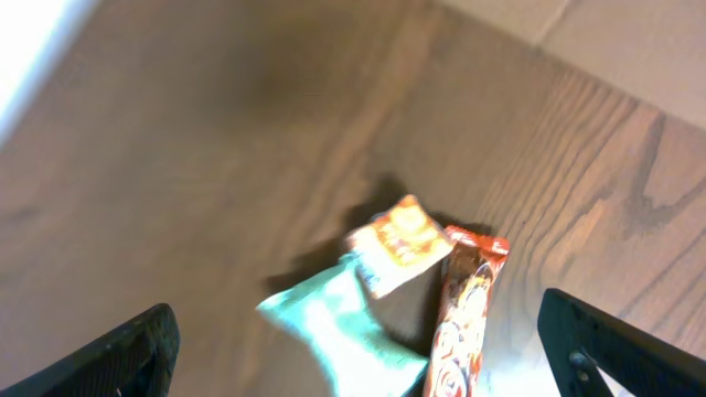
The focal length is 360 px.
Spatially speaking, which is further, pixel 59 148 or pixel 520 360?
pixel 59 148

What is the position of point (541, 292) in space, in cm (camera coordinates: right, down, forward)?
(15.7, 7.8, 29.1)

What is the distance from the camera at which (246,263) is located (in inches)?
12.44

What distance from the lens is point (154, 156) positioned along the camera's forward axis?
335 mm

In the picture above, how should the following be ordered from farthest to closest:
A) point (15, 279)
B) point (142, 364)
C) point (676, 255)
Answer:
point (15, 279), point (676, 255), point (142, 364)

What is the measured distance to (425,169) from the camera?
12.28 inches

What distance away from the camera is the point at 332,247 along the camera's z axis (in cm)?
31.1

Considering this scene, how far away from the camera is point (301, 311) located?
270 mm

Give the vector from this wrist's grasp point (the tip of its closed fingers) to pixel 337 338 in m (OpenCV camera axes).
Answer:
(-0.009, 0.070, 0.171)

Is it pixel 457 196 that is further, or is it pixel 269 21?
pixel 269 21

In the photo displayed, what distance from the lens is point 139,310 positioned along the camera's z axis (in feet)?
1.048

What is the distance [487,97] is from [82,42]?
397mm

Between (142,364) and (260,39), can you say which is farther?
(260,39)

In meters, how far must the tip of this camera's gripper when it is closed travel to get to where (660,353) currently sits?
0.064

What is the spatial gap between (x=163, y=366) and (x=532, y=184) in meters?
0.299

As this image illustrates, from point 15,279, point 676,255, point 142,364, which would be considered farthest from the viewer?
point 15,279

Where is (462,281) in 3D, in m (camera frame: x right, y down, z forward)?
(0.088, 0.066, 0.277)

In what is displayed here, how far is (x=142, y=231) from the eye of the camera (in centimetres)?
32.8

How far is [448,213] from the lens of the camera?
0.306m

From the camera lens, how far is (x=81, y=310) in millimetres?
324

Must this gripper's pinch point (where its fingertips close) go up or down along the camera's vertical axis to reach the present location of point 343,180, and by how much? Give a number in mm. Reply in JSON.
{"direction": "up", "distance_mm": 50}

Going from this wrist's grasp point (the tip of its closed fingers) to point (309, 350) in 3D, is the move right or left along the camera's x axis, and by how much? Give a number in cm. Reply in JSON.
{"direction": "left", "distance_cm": 3.4}

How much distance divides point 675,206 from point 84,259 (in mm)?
517

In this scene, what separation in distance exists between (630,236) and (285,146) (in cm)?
30.1

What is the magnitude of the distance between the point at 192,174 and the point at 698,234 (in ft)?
1.416

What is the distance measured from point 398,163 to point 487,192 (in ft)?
0.259

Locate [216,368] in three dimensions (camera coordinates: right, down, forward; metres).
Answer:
(-0.115, 0.149, 0.307)
